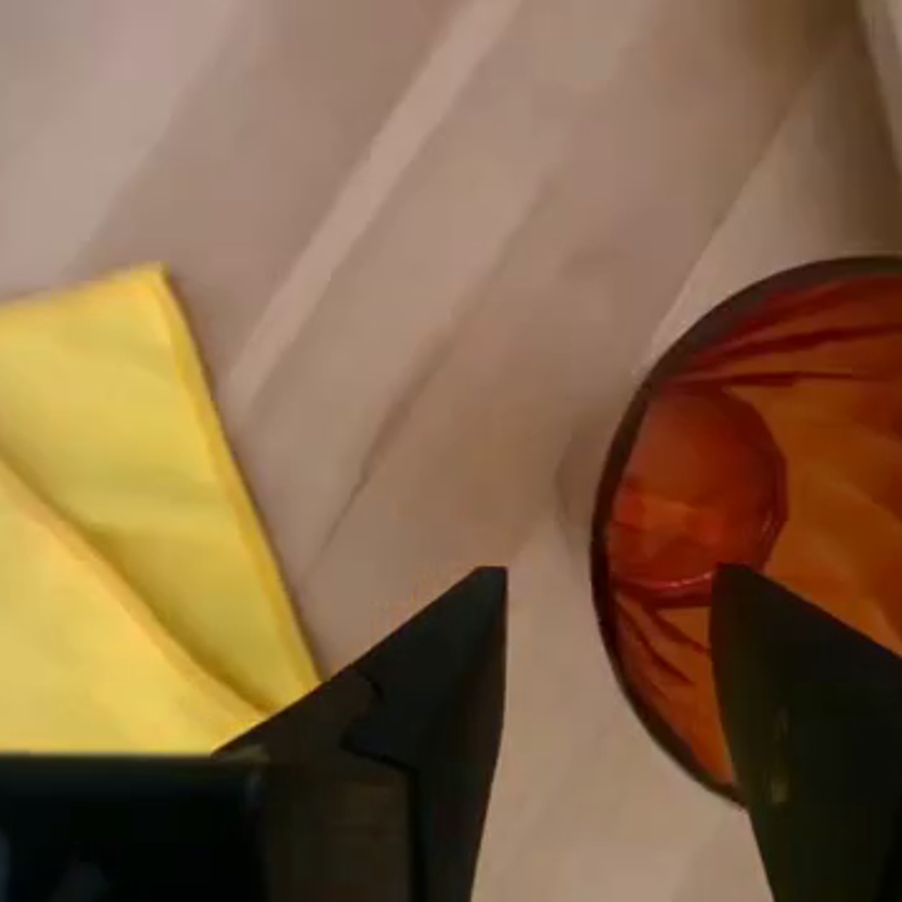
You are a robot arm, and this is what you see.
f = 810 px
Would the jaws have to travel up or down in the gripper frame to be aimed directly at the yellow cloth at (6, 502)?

down

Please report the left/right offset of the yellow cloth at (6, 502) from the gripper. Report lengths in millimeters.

144 mm left

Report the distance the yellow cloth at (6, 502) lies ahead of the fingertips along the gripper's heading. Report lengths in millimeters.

90 mm

